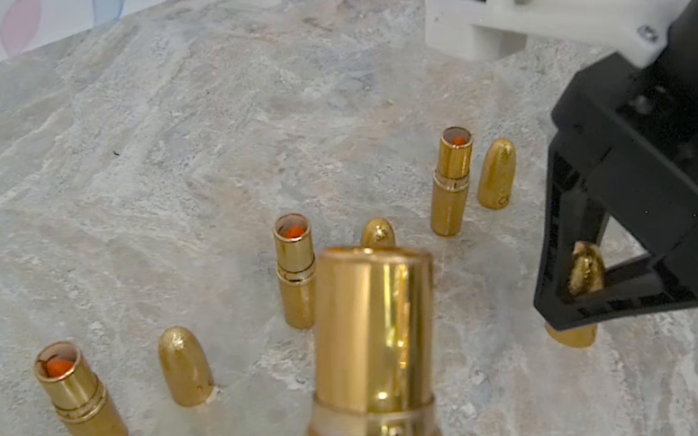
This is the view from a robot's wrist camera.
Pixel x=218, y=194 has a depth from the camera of 36.8 cm.
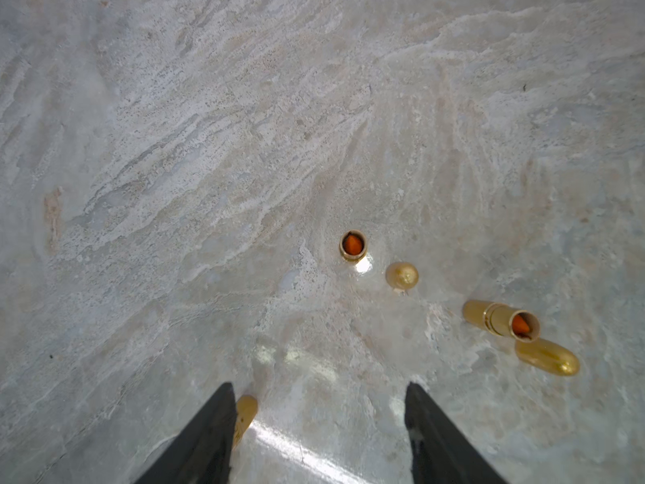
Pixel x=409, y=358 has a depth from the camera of 20.7 cm.
